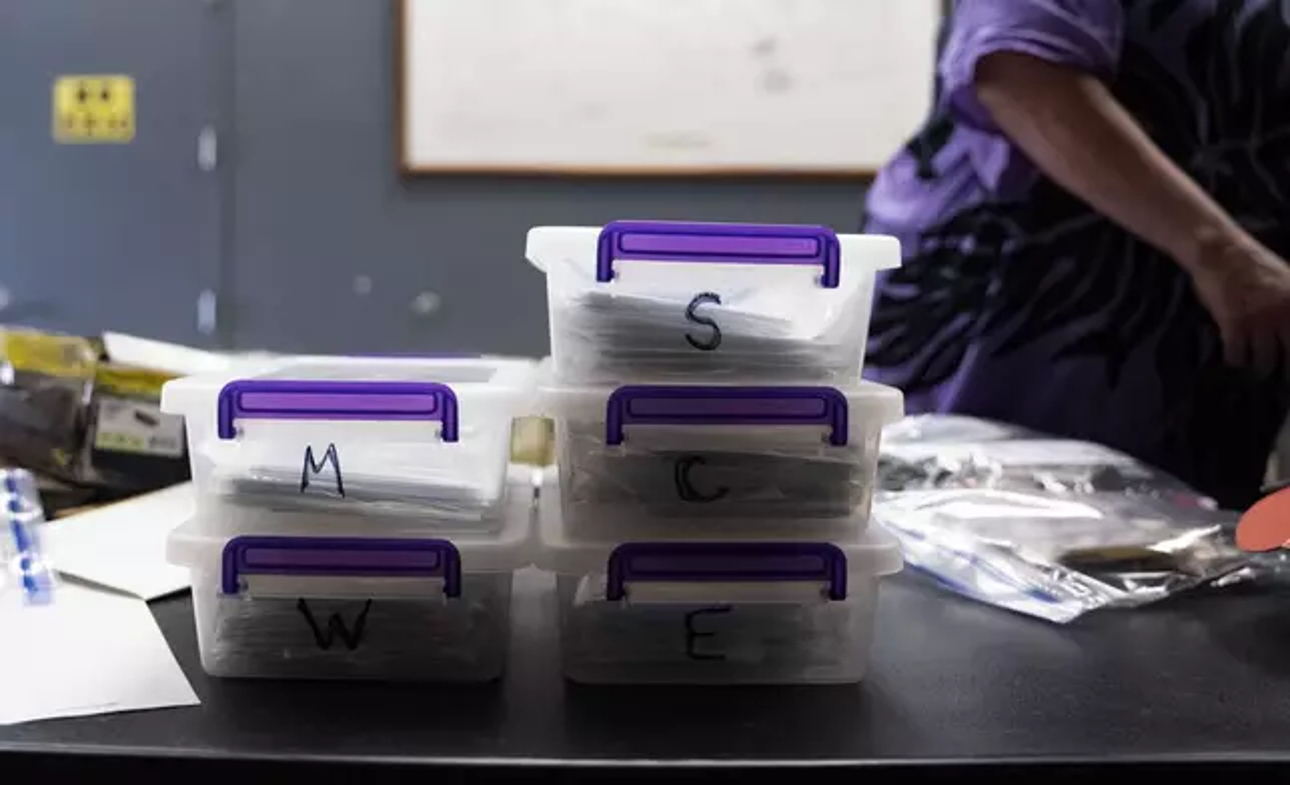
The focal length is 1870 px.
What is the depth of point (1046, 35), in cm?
130.6
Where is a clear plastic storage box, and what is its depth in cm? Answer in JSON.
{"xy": [708, 299], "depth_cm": 88.0}
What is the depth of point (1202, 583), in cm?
103.0
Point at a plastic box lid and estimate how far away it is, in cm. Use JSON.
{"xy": [355, 373], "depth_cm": 95.8}
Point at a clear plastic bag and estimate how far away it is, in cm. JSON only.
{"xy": [1046, 519], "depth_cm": 111.6}
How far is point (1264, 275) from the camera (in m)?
1.40
